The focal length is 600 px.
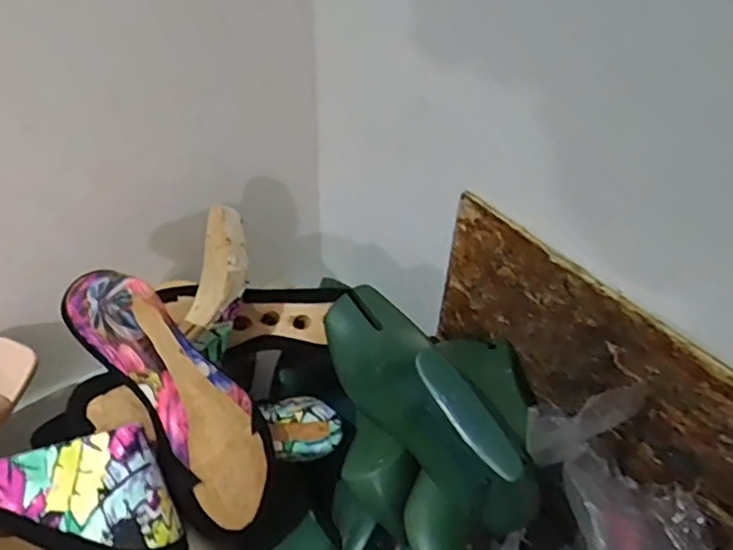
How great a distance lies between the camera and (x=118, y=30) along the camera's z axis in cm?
55.7

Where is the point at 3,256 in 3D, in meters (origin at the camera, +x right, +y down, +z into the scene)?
(-0.350, -0.018, 0.562)

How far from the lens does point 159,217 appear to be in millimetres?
633

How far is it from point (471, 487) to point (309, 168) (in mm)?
450

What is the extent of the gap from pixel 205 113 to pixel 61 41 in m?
0.156

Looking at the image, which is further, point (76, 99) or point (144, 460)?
point (76, 99)

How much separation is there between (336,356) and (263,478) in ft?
0.406

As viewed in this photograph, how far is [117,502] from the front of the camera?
394 millimetres

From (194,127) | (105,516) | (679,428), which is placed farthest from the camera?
(194,127)

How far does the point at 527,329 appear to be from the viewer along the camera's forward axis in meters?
0.532

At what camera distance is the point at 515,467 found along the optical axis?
39.0 cm

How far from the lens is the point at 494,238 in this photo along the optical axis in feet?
1.712

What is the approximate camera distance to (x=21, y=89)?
514 millimetres

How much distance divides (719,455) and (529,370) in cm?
16.3

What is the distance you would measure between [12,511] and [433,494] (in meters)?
0.293

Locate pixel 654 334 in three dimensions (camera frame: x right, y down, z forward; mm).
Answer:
(197, 41, 428)

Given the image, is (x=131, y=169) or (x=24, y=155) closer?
(x=24, y=155)

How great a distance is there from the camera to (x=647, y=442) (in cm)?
47.6

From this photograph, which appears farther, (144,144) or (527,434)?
(144,144)

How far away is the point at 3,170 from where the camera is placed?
523 millimetres

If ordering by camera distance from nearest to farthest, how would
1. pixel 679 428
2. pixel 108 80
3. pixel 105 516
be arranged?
pixel 105 516, pixel 679 428, pixel 108 80

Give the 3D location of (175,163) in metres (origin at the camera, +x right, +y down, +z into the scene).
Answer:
(-0.204, -0.120, 0.631)

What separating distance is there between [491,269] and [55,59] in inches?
17.16
